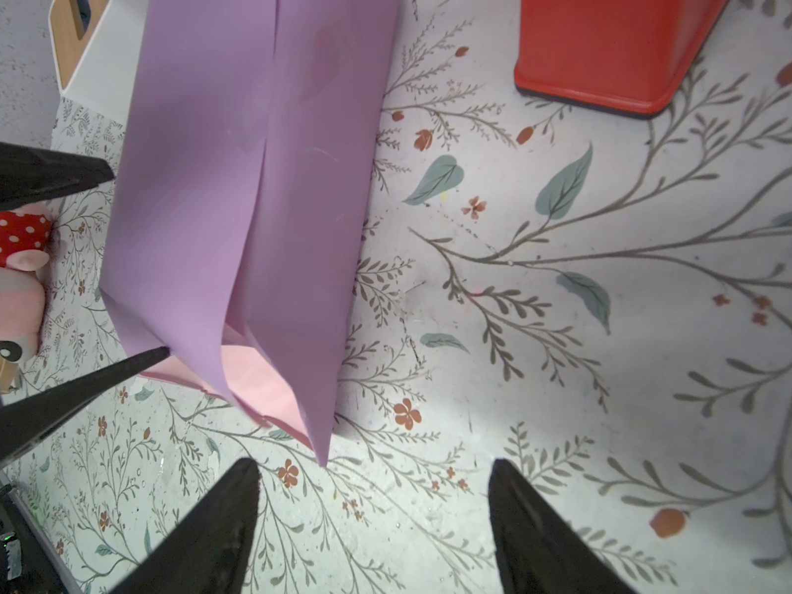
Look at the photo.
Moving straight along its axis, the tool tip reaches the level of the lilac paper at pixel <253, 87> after 0.100 metres.
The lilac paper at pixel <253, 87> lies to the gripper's left.
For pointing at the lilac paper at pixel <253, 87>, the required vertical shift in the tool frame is up.
